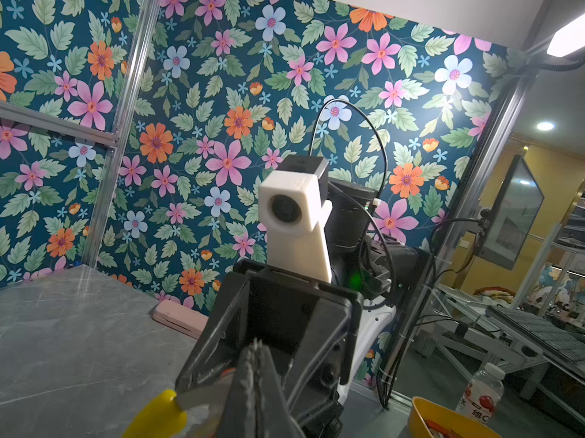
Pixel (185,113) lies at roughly 28.7 inches from the camera.
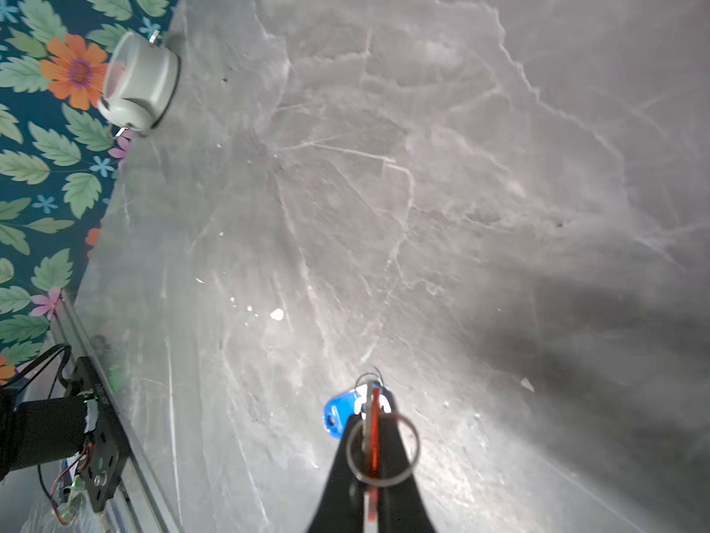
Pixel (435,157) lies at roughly 7.2 inches from the camera.
